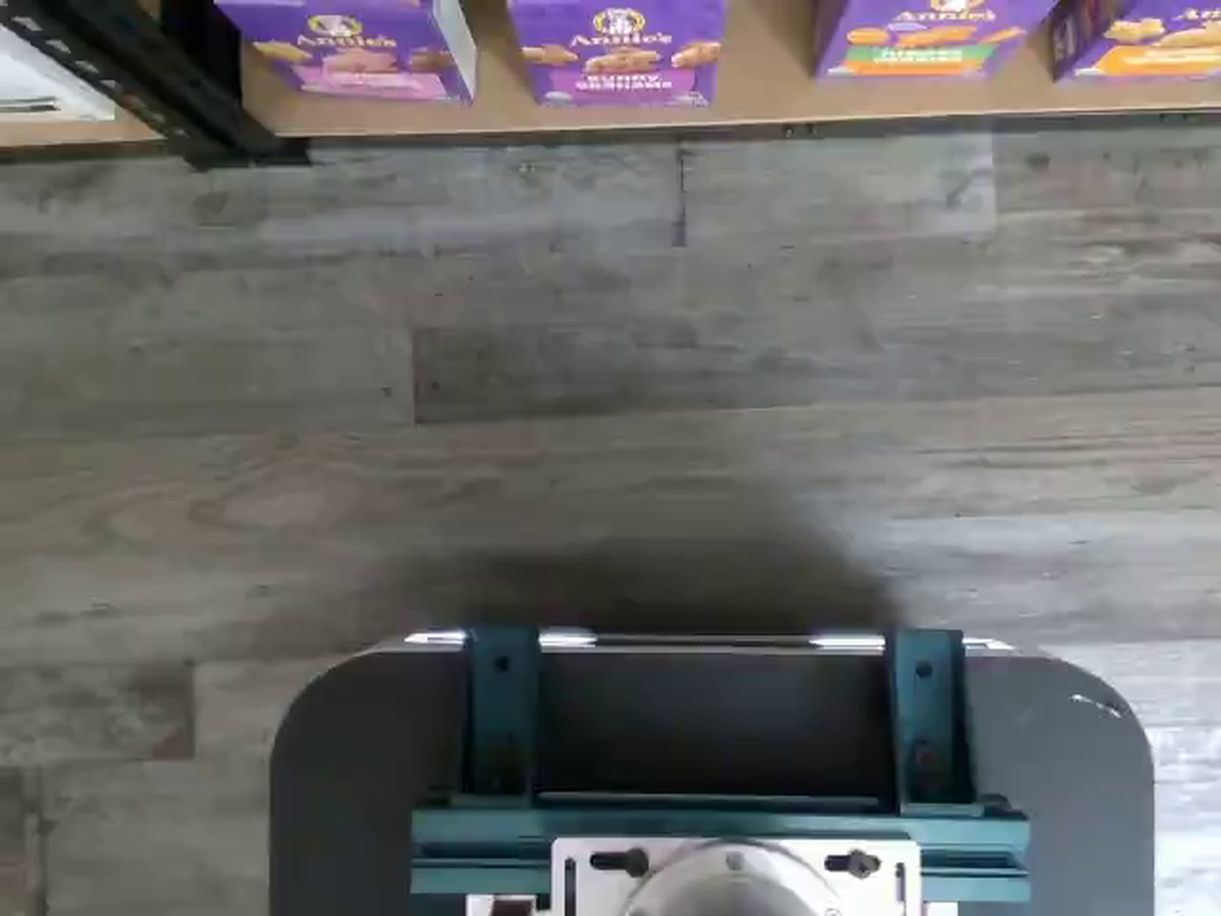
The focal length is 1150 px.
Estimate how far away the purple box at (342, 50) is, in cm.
84.8
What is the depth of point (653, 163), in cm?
99.1
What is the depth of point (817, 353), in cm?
98.3
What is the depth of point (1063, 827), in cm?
65.7
